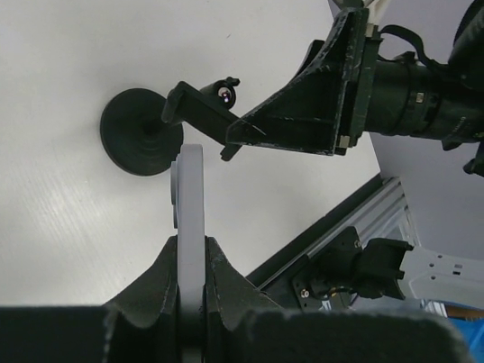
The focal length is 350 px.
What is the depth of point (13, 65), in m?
0.38
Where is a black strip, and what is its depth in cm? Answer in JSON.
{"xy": [316, 231], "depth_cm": 63.6}
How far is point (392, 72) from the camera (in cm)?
26.5
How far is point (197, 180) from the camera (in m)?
0.12
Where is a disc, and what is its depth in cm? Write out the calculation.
Pixel: (142, 143)
Opposite edges: (117, 95), (163, 170)
Size in the image = √((163 − 117)² + (170 − 95)²) = 88 px
Real size ≈ 11.0 cm
Distance from the camera = focal length × real size ÷ size in the image = 350 × 11.0 ÷ 88 = 43.8 cm
